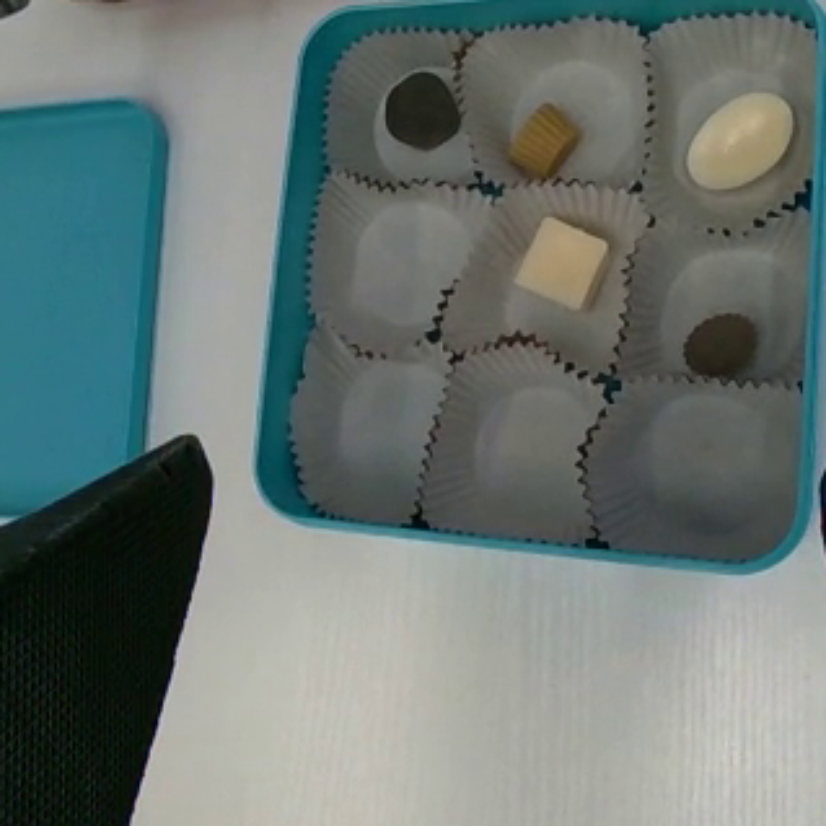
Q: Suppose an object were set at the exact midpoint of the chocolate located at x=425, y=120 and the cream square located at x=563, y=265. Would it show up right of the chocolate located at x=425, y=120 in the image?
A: yes
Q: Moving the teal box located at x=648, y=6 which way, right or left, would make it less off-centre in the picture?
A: left
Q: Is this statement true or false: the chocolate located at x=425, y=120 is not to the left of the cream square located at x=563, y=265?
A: false
